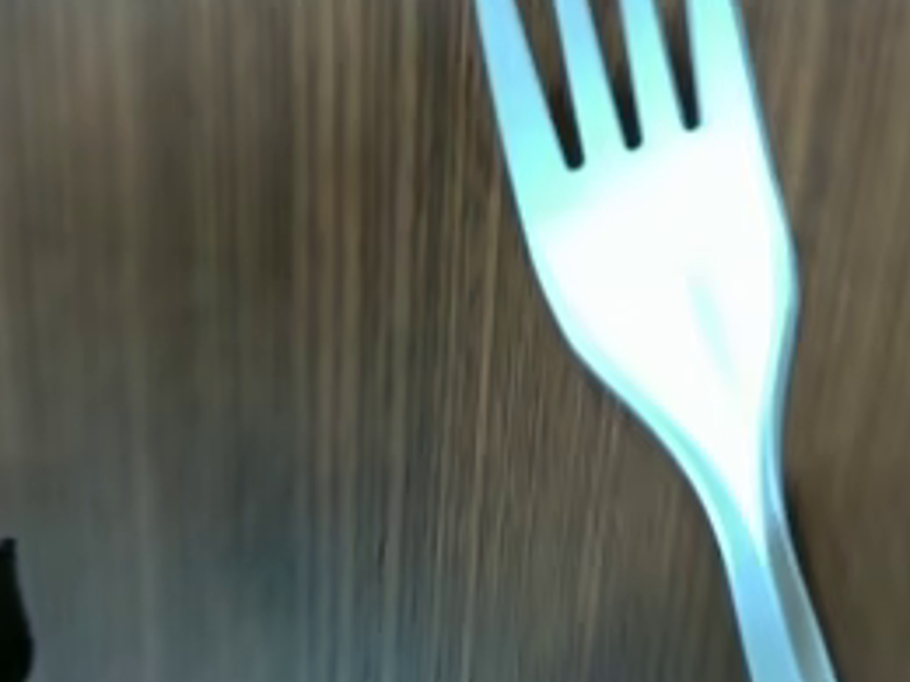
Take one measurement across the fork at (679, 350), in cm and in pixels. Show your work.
Real size: about 2.3 cm
Edges: (591, 370), (793, 325)
Apparent size = sqrt((793 - 591)^2 + (370 - 325)^2) = 207 px
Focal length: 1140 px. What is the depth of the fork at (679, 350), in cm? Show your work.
Distance from the camera = focal length * real size / apparent size = 1140 * 2.3 / 207 = 12.7 cm
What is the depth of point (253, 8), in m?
0.115
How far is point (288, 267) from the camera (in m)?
0.122
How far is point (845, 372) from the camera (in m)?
0.131
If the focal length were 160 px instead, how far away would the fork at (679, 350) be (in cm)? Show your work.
Distance from the camera = focal length * real size / apparent size = 160 * 2.3 / 207 = 1.8 cm
